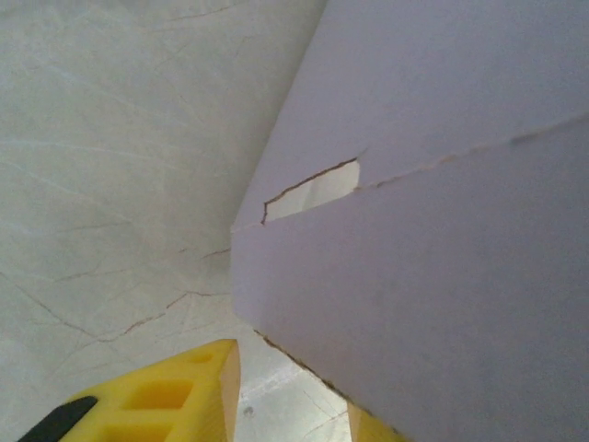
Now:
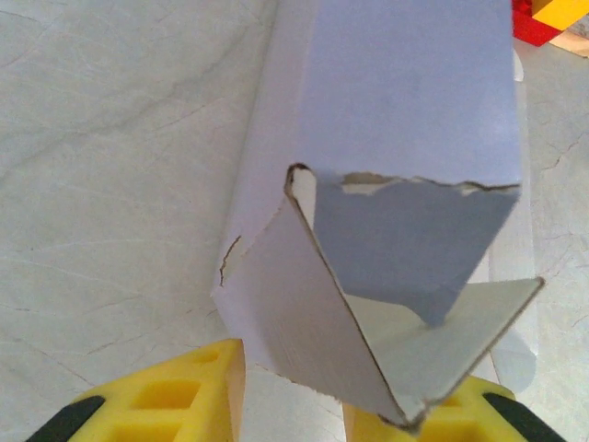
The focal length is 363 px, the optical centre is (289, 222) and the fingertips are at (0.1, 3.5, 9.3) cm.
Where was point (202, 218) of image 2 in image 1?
[214, 145]
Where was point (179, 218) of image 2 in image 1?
[186, 139]
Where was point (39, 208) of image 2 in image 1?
[7, 86]
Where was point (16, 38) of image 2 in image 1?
out of view
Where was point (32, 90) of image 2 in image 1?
out of view
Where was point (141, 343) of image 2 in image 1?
[122, 278]
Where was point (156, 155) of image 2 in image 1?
[170, 53]
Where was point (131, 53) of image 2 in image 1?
out of view
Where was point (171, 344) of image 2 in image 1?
[158, 285]
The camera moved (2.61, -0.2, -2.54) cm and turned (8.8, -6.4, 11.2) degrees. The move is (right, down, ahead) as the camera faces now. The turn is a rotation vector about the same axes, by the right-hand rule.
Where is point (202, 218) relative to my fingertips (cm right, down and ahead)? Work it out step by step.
Match in image 1: (214, 145)
Lens distortion: small
Without the rotation = (214, 145) rotated by (-8.8, 6.4, -11.2) degrees = (249, 214)
Parallax in x = 249 - 202 = 47 px
Pixels from centre = 249 - 289 = -40 px
Depth = (focal length · move right - pixels from centre · move ahead) / parallax = (363 · 2.61 - (-40) · (-2.54)) / 47 = (947.43 - 101.6) / 47 = 845.83 / 47 = 18.0 cm
Right of the camera = (x - centre x) · depth / focal length = (202 - 289) · 18.0 / 363 = -4.3 cm
Down from the camera = (y - centre y) · depth / focal length = (218 - 222) · 18.0 / 363 = -0.2 cm
Offset = (right, down, depth) - fingertips = (-4.3, -0.2, 18.0) - (0.1, 3.5, 9.3) = (-4.4, -3.7, 8.7) cm
Would the fingertips close on that exact spot? no
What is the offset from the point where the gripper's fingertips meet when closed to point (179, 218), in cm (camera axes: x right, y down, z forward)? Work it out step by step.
Match in image 1: (186, 139)
Lens distortion: small
Without the rotation = (186, 139) rotated by (-8.8, 6.4, -11.2) degrees = (222, 214)
Parallax in x = 222 - 179 = 43 px
Pixels from centre = 222 - 289 = -67 px
Depth = (focal length · move right - pixels from centre · move ahead) / parallax = (363 · 2.61 - (-67) · (-2.54)) / 43 = (947.43 - 170.18) / 43 = 777.25 / 43 = 18.1 cm
Right of the camera = (x - centre x) · depth / focal length = (179 - 289) · 18.1 / 363 = -5.5 cm
Down from the camera = (y - centre y) · depth / focal length = (218 - 222) · 18.1 / 363 = -0.2 cm
Offset = (right, down, depth) - fingertips = (-5.5, -0.2, 18.1) - (0.1, 3.5, 9.3) = (-5.6, -3.7, 8.8) cm
Would the fingertips close on that exact spot? no
